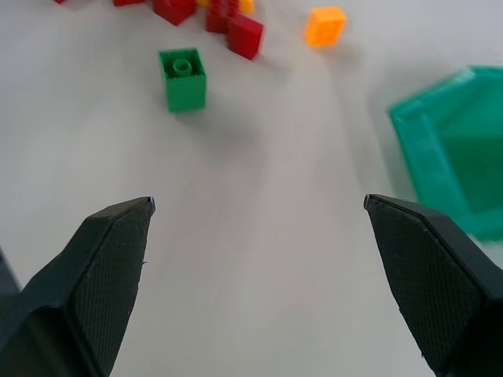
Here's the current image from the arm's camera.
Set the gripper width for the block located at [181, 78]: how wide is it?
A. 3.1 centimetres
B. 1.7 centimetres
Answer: A
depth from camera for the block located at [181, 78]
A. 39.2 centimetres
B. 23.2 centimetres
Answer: B
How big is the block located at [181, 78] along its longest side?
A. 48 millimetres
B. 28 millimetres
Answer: A
